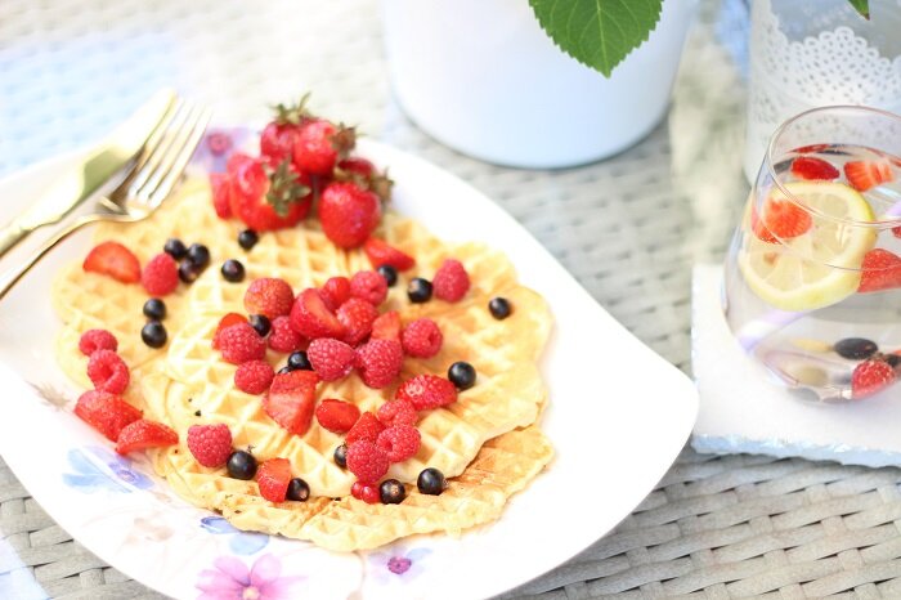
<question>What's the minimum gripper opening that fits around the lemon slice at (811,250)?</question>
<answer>5.6 cm.</answer>
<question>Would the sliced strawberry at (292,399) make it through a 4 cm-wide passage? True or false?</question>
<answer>True.</answer>
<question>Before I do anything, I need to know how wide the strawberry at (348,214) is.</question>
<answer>2.7 cm.</answer>
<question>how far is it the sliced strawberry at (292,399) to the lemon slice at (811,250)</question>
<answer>21.2 cm.</answer>
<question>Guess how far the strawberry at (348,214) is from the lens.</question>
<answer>70.6 cm.</answer>
